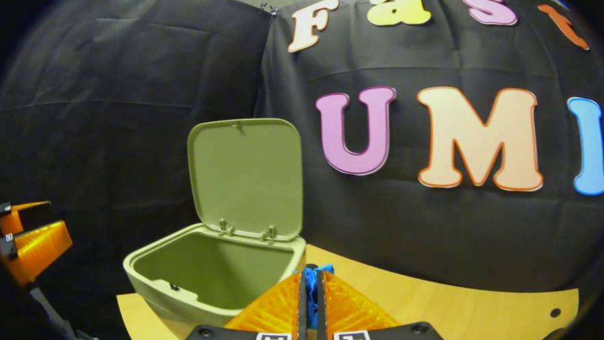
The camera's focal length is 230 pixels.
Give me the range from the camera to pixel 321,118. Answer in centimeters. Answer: 76.9
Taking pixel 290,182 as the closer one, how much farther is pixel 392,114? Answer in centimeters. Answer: 29.7
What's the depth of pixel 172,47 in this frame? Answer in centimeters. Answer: 76.6
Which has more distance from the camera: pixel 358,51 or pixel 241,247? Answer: pixel 358,51
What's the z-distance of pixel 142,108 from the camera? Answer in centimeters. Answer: 74.2
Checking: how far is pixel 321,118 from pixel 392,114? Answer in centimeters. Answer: 25.9
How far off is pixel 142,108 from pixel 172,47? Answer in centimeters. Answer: 35.5
